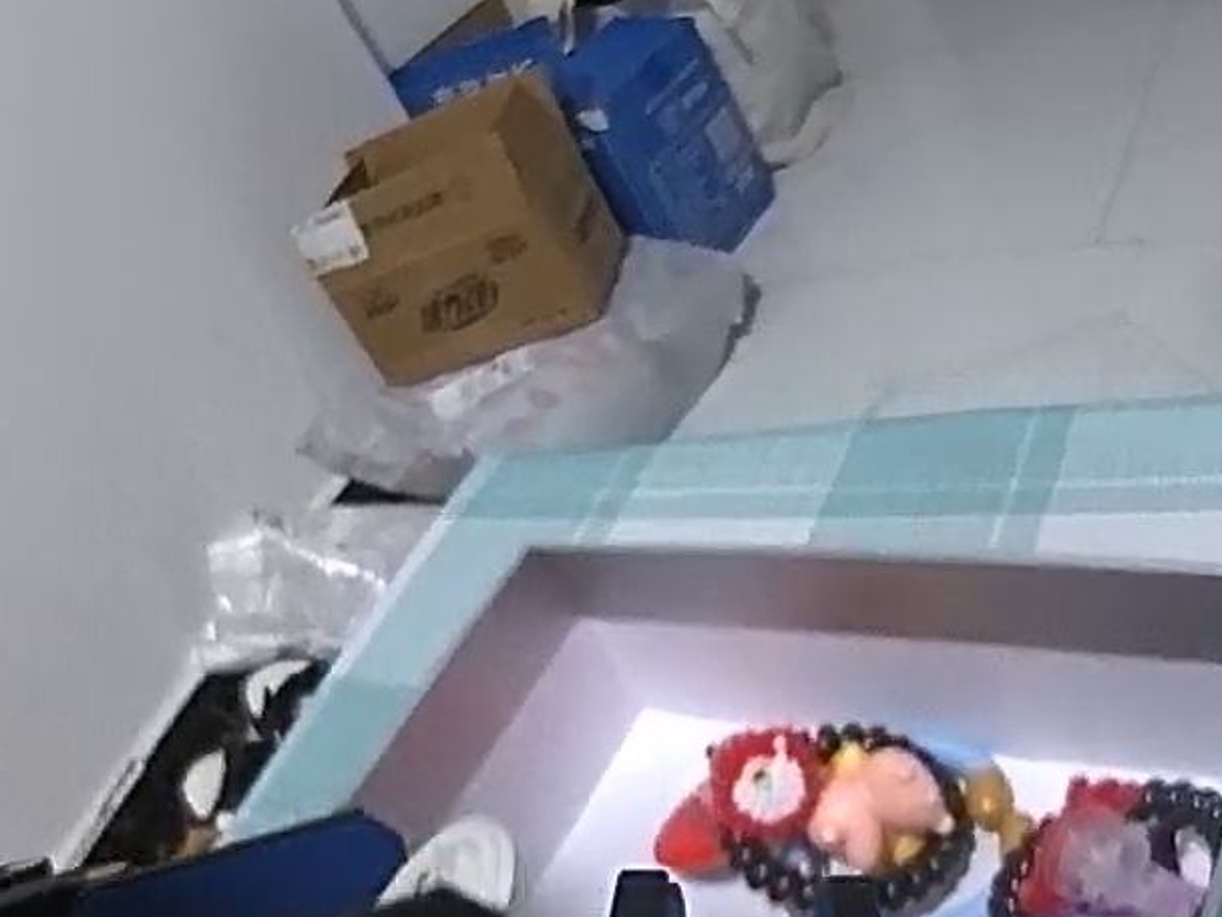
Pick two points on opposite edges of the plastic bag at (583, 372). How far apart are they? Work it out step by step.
Physical size ≈ 44.5 cm
Opposite edges: (374, 484), (748, 284)
Size in pixels = √((748 − 374)² + (484 − 284)²) = 424 px
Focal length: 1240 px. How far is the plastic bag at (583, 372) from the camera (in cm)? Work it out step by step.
Distance from the camera = focal length × physical size / size in pixels = 1240 × 44.5 / 424 = 130.1 cm
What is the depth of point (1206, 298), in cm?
106.7
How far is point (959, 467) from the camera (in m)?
0.355
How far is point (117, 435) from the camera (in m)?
1.078
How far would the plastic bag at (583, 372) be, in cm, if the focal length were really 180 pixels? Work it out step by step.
Distance from the camera = focal length × physical size / size in pixels = 180 × 44.5 / 424 = 18.9 cm
